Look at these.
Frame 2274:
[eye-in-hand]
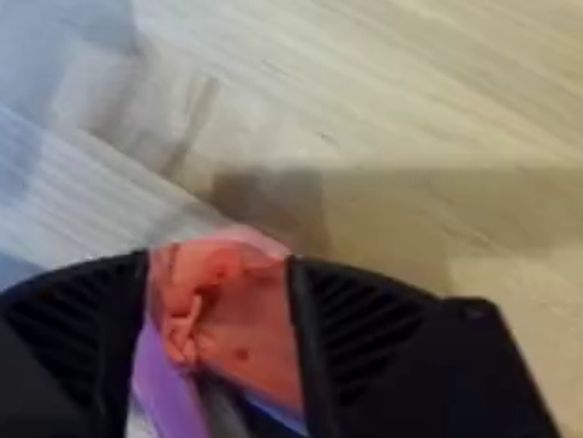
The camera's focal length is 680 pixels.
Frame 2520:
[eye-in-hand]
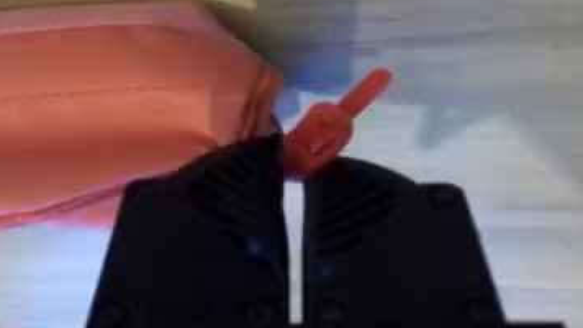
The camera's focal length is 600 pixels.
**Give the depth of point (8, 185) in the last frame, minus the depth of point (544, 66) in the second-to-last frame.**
-7.9 centimetres.

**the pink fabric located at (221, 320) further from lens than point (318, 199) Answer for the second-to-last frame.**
No.

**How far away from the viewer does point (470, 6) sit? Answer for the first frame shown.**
Approximately 27.1 centimetres.

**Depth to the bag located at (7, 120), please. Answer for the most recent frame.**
Approximately 20.0 centimetres.

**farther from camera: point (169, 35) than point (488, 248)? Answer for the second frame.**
No.

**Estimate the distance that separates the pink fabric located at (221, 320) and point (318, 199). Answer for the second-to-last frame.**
Approximately 9.5 centimetres.

